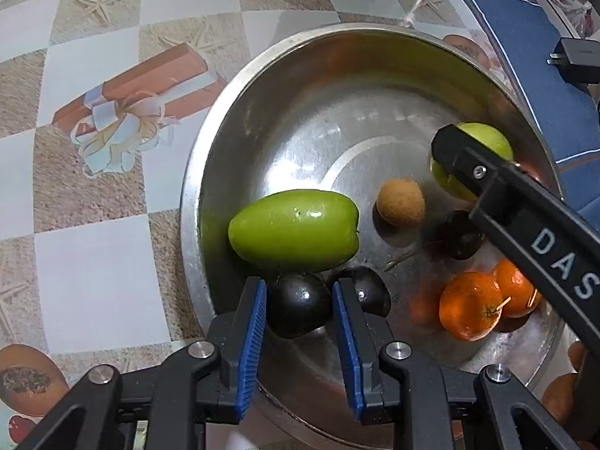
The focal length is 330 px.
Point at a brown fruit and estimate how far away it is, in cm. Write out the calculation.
Position in the image: (401, 202)
Endpoints: (400, 178), (400, 228)
Apparent size = 228 - 178 = 50 px
Real size ≈ 2.5 cm
Distance from the camera = focal length * real size / apparent size = 330 * 2.5 / 50 = 16.5 cm
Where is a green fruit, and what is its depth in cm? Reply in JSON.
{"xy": [294, 232], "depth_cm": 13.0}
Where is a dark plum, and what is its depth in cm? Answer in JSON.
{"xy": [296, 314], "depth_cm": 11.6}
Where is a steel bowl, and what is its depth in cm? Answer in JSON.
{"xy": [230, 121], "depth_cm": 14.1}
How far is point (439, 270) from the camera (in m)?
0.175
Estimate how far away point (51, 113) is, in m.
0.150
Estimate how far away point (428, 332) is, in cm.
16.3
